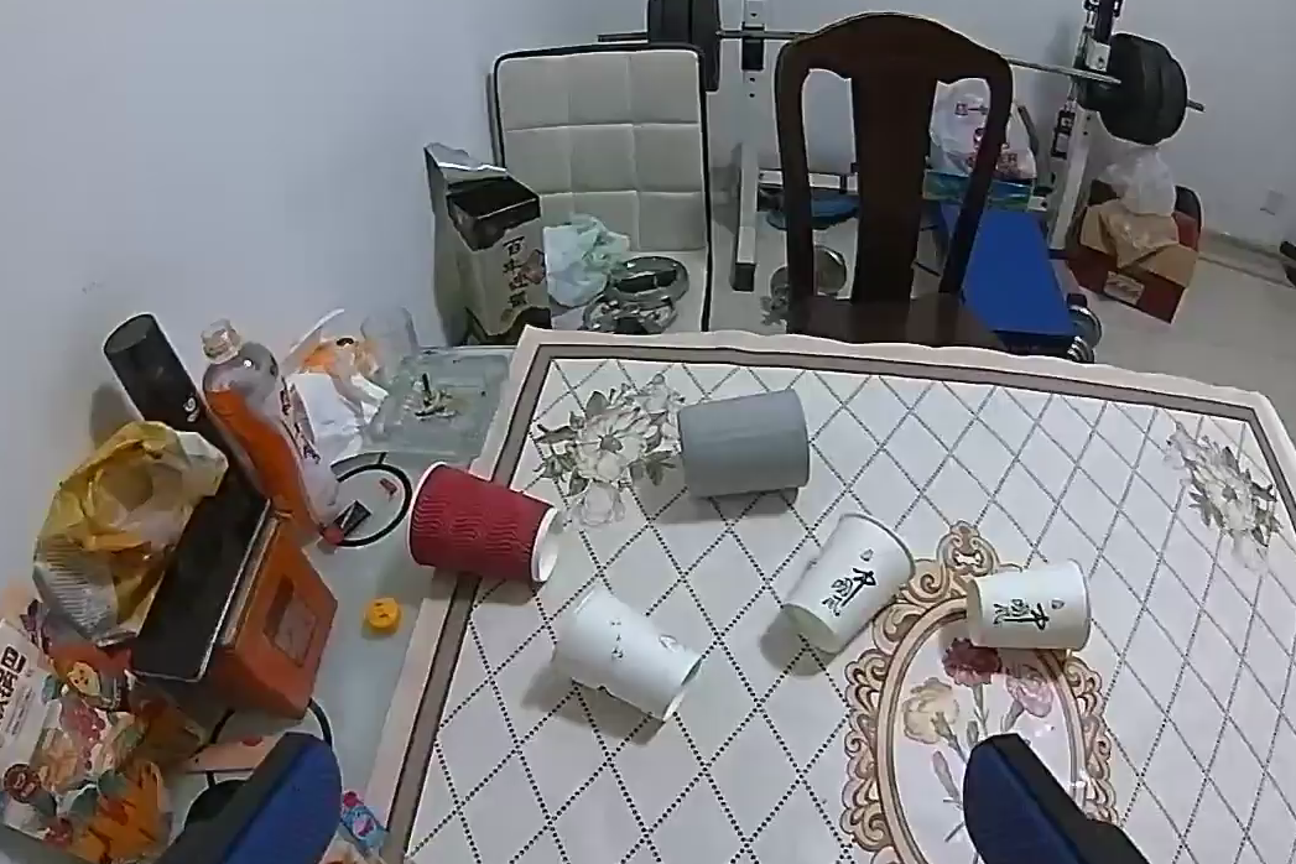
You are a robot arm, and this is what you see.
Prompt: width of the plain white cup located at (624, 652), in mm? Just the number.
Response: 60

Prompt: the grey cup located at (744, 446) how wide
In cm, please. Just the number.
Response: 10.3

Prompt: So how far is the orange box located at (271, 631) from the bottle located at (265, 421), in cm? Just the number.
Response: 17.5

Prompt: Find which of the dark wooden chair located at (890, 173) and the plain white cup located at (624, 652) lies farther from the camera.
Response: dark wooden chair

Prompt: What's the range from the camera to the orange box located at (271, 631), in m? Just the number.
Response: 0.522

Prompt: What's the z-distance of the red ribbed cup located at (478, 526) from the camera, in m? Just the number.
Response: 0.583

